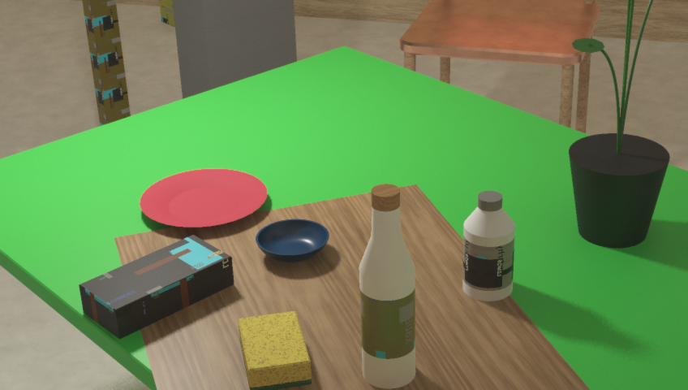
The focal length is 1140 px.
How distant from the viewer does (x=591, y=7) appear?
114.71 inches

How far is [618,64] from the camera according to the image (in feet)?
12.52

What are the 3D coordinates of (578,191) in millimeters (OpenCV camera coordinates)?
(309, -5, 1508)

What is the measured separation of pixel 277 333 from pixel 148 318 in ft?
0.59

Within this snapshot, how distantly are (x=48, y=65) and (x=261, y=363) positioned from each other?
2963 mm

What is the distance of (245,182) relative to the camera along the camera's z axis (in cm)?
170.2

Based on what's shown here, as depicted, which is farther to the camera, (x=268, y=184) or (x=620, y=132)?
(x=268, y=184)

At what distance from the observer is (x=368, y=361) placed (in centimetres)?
125.8

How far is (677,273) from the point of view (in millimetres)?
1456

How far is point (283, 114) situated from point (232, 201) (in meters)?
0.33

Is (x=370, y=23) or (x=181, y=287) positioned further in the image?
(x=370, y=23)

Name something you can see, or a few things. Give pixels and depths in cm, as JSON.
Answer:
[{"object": "bowl", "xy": [292, 240], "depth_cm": 155.7}]

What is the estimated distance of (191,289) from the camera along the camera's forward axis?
1.42 metres

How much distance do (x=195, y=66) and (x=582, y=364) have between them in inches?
72.51

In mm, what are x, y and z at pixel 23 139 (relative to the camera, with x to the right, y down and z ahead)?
(-966, -167, 3434)

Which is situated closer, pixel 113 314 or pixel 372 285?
pixel 372 285

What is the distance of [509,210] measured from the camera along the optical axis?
1621mm

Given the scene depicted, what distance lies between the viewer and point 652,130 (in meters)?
3.34
